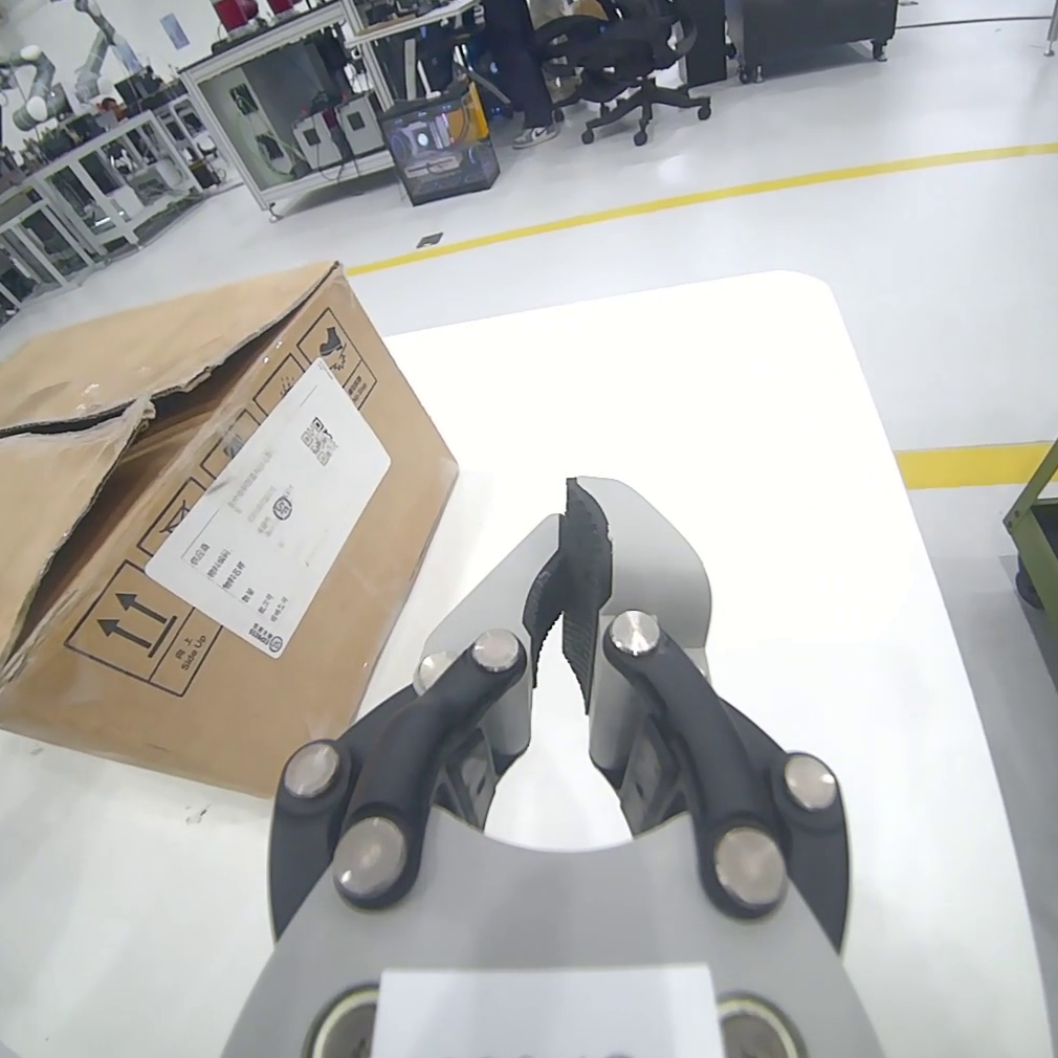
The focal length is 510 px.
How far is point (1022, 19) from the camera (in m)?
2.494
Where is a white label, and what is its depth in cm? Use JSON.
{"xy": [252, 550], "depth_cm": 21.8}
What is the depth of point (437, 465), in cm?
34.6
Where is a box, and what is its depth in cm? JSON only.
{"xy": [178, 515], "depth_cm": 18.8}
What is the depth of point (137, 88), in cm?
361.5
